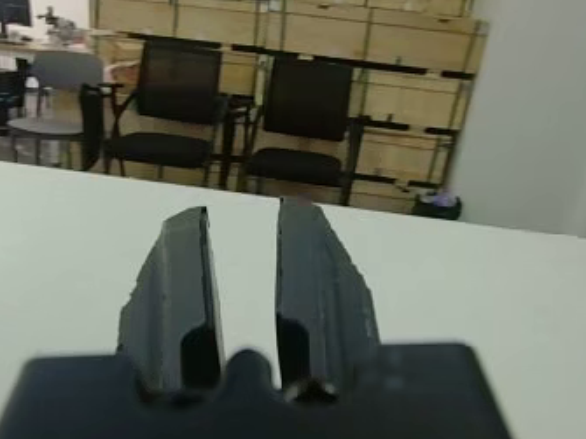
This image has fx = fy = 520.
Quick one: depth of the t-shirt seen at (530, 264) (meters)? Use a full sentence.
I'd need a view that shows the t-shirt, and this one doesn't.
